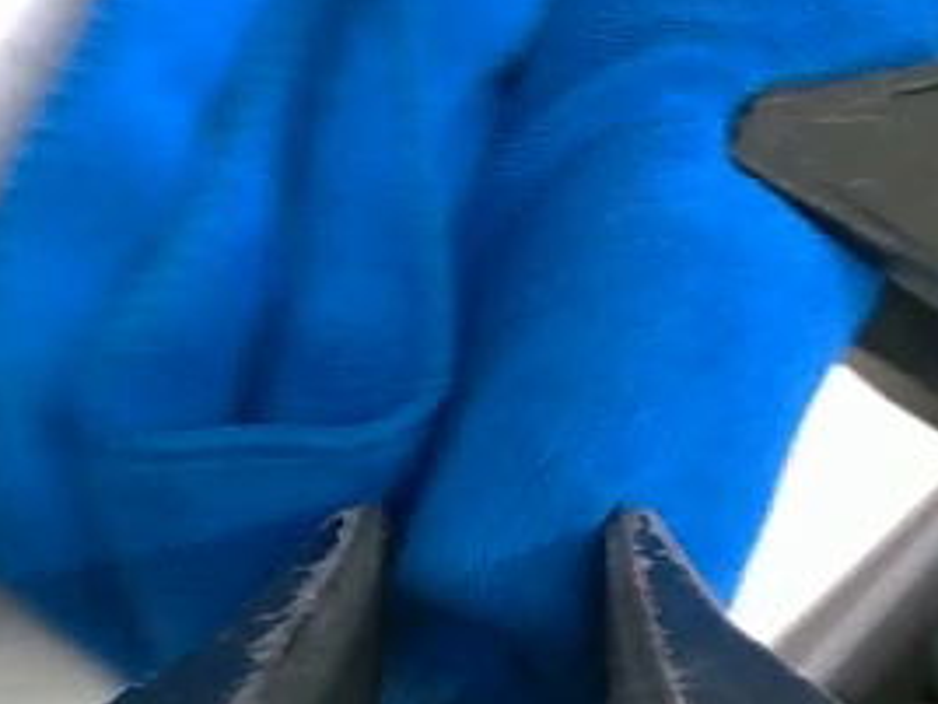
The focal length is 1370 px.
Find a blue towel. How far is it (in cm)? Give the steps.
Location: (376, 211)
Endpoints: (75, 52), (803, 405)
Size in the image = sqrt((803 - 75)^2 + (405 - 52)^2) = 809 px
Actual size: about 9.7 cm
Depth = focal length * actual size / size in the image = 1370 * 9.7 / 809 = 16.4 cm
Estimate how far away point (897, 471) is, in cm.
45.4
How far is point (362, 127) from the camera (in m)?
0.17
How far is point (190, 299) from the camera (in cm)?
14.8
